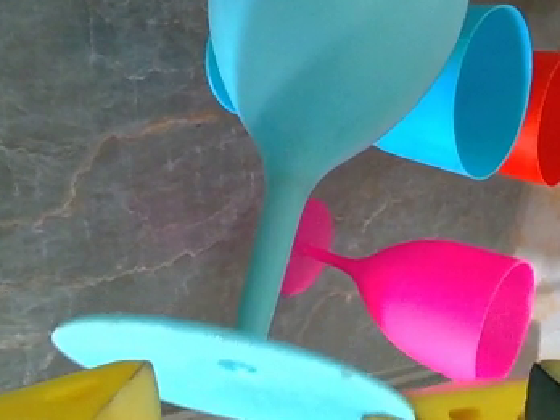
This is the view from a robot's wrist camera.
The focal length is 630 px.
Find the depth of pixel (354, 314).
56.1 centimeters

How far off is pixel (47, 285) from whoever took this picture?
33.6 centimeters

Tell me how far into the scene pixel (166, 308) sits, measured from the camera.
40.0 centimeters

